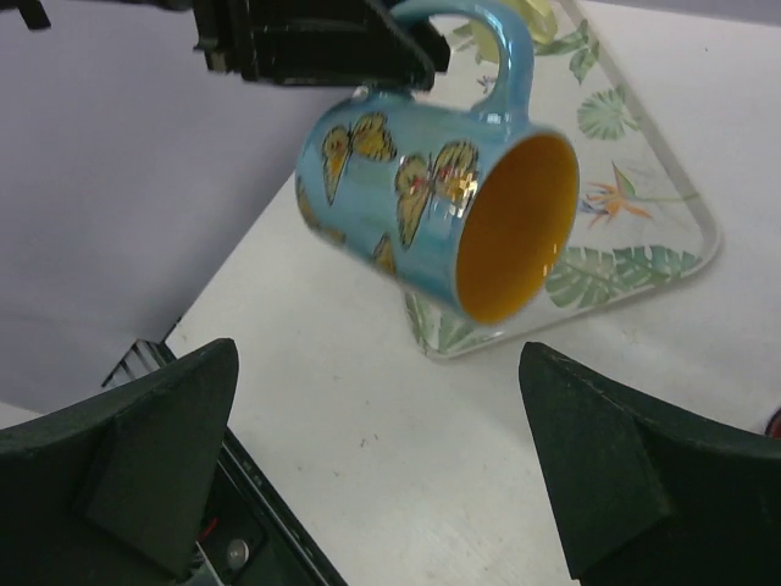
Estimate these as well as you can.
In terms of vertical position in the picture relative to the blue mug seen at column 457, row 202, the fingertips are further down.
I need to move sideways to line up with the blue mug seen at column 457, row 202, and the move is 0.03 meters right.
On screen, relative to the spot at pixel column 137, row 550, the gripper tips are higher.
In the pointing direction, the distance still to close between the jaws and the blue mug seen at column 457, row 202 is 0.05 meters.
